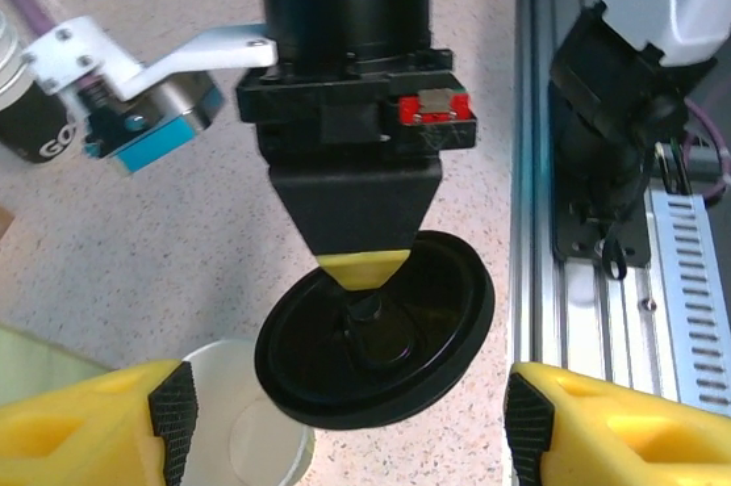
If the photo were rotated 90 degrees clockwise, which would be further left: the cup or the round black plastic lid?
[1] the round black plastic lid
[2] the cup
2
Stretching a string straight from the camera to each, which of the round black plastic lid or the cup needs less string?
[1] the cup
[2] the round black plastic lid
2
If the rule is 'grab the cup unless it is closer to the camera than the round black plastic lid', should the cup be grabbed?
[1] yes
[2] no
1
